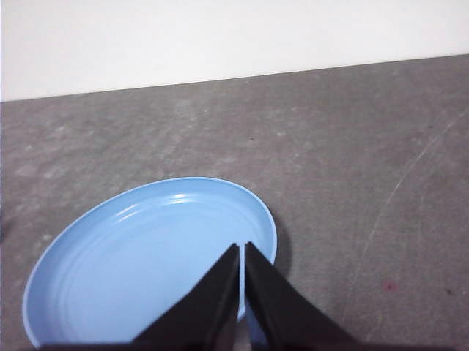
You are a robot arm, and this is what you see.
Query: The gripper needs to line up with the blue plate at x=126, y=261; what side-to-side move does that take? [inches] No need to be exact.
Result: left by 4 inches
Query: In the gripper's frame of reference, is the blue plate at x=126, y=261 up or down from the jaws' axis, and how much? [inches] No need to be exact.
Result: down by 4 inches
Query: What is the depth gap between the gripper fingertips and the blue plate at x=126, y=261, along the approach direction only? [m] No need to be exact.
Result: 0.15 metres
